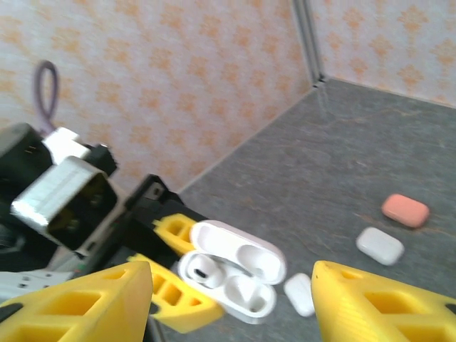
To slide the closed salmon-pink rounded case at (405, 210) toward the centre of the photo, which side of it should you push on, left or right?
right
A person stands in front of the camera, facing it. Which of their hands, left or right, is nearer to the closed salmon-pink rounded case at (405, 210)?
left
